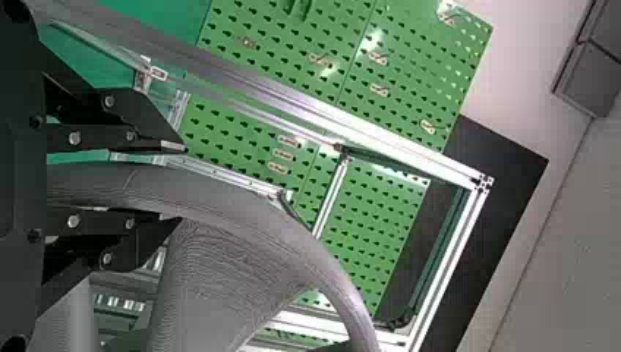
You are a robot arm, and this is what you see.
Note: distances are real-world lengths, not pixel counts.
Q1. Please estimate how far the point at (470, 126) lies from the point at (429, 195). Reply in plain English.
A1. About 0.36 m, straight-line.

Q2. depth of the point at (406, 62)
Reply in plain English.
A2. The depth is 1.18 m.

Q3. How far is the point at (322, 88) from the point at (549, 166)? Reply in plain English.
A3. My estimate is 1.29 m.

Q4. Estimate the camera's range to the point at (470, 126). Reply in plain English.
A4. I'd estimate 1.39 m.

